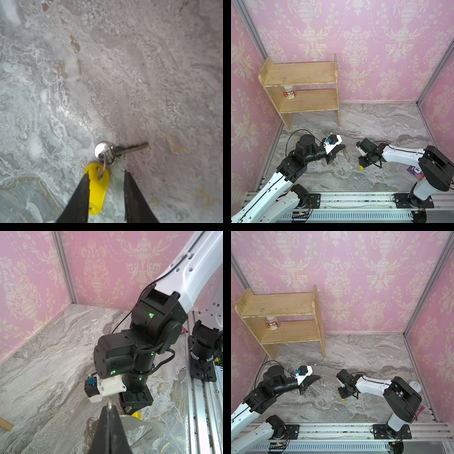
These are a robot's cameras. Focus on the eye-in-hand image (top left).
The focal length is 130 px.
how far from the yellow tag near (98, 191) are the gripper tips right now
1.2cm

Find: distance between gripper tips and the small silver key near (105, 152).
1.8cm

